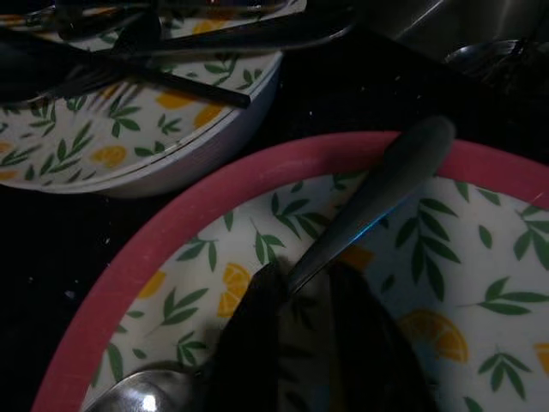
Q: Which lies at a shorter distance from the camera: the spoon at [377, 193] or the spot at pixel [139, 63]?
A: Between the spoon at [377, 193] and the spot at pixel [139, 63], the one more in the foreground is the spoon at [377, 193].
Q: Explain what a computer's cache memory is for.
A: Cache memory keeps frequently used data close to the processor so it can be accessed faster.
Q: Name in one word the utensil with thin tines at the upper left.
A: Fork
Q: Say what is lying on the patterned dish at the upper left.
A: Several pieces of cutlery
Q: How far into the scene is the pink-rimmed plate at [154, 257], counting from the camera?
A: From the look of it, the pink-rimmed plate at [154, 257] is 12.8 cm from the camera.
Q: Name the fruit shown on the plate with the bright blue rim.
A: The rim is pink, not blue; the fruit is citrus
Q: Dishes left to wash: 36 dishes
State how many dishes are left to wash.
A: 36 dishes
